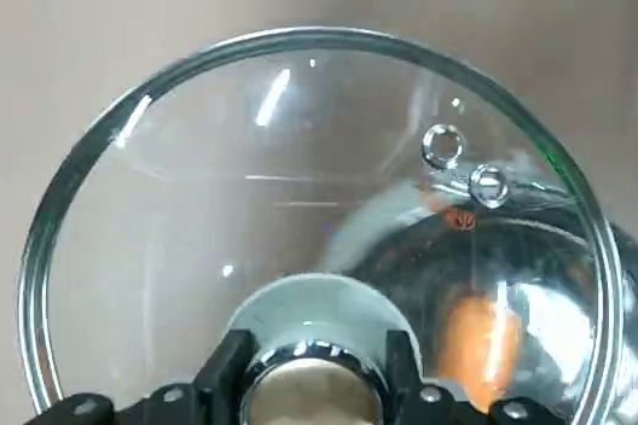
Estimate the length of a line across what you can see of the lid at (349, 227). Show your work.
Real span ≈ 21.5 cm
Edges: (38, 210), (612, 242)
Apparent span = sqrt((612 - 38)^2 + (242 - 210)^2) = 575 px
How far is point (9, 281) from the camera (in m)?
0.40
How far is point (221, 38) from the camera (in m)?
0.38
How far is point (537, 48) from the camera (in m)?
0.38
